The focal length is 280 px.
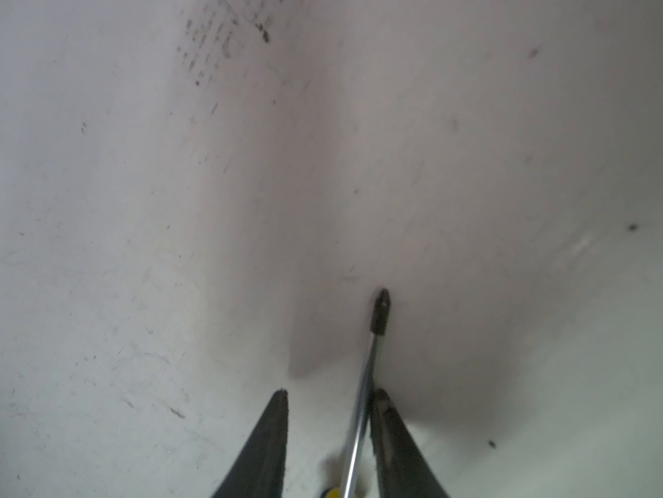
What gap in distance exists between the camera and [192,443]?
0.129 m

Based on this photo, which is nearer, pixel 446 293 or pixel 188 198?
pixel 446 293

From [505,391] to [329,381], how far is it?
56 millimetres

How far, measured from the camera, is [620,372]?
74mm

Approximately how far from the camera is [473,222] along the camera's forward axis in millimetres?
78

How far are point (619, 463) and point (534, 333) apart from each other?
0.133 ft

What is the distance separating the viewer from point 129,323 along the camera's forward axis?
12.7 centimetres

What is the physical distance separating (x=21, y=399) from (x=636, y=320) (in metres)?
0.291

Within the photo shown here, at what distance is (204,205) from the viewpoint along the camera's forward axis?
10.3cm

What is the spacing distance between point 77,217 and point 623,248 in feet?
0.643

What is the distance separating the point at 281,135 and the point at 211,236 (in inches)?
1.76

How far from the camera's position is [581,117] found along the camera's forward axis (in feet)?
0.218

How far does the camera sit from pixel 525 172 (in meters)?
0.072

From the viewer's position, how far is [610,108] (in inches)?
2.55

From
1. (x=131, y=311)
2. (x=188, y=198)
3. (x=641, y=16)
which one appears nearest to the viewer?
(x=641, y=16)

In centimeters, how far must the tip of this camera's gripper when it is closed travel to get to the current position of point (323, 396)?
0.8

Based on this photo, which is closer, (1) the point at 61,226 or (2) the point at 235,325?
(2) the point at 235,325

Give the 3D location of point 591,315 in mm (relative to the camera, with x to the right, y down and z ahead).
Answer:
(68, 16, 74)

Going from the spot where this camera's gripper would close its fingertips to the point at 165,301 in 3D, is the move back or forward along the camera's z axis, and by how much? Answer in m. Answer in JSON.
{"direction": "forward", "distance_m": 0.023}

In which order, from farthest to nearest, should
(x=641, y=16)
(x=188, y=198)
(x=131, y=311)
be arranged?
(x=131, y=311), (x=188, y=198), (x=641, y=16)

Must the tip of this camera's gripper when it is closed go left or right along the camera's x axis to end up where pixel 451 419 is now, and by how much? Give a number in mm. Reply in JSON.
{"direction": "right", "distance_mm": 40}

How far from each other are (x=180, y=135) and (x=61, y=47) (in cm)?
6.6

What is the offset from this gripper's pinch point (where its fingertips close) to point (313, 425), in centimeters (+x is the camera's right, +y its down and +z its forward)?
(-0.5, 1.4, 1.2)

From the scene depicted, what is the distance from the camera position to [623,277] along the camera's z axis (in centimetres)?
7.0

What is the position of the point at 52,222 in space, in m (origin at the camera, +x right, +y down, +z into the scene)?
(-0.133, -0.012, 0.131)

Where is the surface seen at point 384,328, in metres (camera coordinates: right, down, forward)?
(0.017, 0.024, 0.090)
